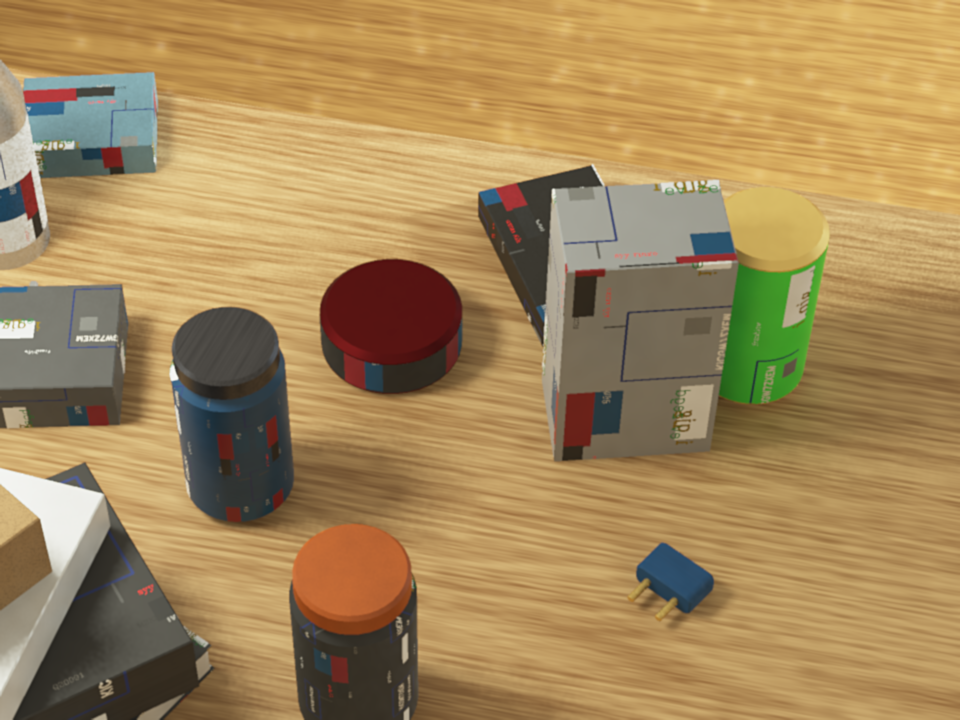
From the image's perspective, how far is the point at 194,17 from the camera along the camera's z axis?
2.74 m

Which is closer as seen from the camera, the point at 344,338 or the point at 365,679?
the point at 365,679

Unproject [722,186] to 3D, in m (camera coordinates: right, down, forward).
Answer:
(0.157, -0.112, 1.389)

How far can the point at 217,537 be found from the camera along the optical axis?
1.20 m

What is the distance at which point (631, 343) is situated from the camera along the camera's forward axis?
3.818 ft

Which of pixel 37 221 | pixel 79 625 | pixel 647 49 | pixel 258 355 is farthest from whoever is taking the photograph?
pixel 647 49

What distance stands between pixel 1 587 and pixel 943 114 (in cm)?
186.6

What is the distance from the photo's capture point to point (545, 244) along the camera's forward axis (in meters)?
1.32

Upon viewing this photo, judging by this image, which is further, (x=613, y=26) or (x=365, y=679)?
(x=613, y=26)

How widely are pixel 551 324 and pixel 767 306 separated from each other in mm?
121

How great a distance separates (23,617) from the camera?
3.331ft

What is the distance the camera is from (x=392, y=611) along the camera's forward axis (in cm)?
103.0

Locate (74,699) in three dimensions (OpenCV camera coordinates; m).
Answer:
(-0.193, 0.162, 1.022)

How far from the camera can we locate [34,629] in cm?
101.2

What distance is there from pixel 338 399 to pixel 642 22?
1582 mm

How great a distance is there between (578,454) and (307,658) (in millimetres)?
243

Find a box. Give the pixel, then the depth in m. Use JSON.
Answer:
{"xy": [636, 318], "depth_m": 1.149}

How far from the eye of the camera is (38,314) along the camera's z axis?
1.26m
